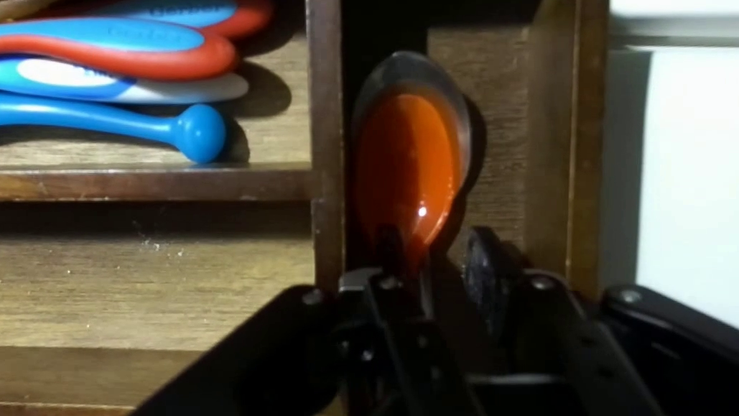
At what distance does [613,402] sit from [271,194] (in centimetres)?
9.6

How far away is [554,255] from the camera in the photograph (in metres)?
0.16

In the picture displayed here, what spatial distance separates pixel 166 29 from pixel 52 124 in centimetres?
5.6

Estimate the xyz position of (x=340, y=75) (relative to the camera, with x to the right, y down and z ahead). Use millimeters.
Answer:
(-8, -35, 140)

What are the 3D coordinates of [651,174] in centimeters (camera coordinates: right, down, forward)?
(10.0, -1.2, 19.3)

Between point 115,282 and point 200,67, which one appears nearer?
point 200,67

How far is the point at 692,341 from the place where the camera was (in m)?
0.11

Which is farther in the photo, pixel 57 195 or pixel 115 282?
pixel 115 282

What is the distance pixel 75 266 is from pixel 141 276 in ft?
0.08

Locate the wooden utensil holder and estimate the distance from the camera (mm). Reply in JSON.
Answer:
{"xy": [327, 106], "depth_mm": 141}

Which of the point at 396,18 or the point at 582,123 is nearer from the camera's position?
the point at 582,123

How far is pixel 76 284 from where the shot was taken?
19.5cm

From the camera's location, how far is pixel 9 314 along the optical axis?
197mm

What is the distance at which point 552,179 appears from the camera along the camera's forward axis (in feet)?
0.52

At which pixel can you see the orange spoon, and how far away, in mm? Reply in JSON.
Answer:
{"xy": [408, 156], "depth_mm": 179}

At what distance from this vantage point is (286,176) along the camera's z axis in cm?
14.4

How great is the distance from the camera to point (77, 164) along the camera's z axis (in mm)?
186

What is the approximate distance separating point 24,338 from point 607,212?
0.22 metres

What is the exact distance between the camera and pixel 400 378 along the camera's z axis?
89mm
